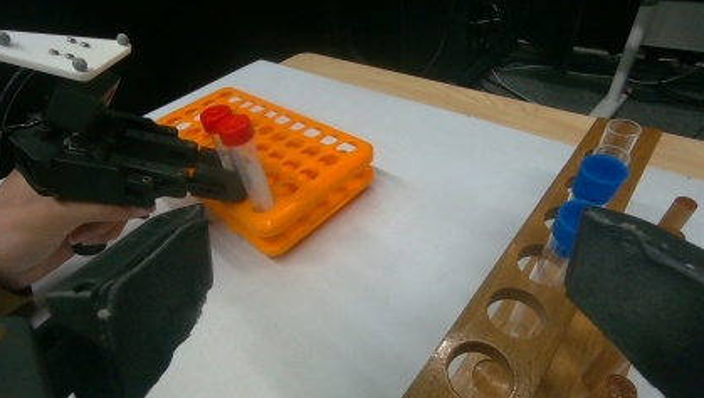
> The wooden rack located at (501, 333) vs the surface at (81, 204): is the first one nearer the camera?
yes
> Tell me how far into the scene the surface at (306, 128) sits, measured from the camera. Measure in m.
approx. 0.350 m
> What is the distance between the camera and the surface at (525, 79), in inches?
approx. 69.1 in
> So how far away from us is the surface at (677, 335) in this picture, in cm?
approx. 6.2 cm
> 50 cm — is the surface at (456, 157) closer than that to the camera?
yes
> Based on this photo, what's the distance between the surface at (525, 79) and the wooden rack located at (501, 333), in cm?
approx. 190.1 cm
